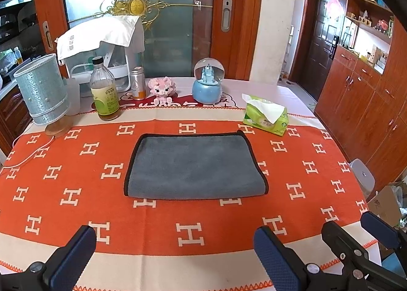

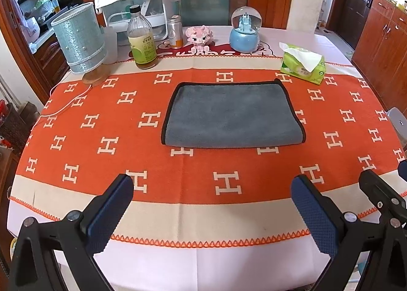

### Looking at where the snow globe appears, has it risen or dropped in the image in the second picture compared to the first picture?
Risen

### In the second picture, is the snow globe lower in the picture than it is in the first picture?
No

